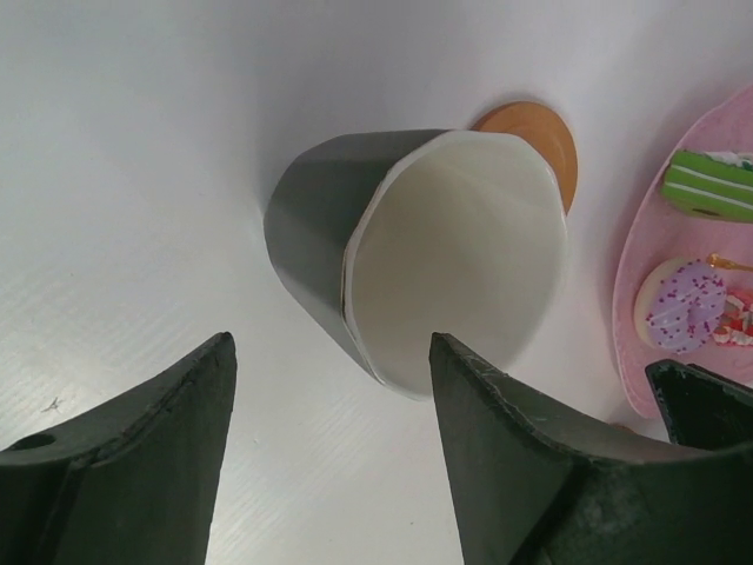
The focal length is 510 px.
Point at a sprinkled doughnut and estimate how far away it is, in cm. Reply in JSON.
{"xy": [679, 305], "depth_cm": 33.4}
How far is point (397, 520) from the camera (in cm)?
32.5
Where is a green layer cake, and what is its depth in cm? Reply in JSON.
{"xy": [718, 187], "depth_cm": 31.5}
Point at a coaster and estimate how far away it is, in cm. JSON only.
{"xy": [527, 120], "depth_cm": 27.8}
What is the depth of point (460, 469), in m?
0.114
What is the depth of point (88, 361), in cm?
22.1
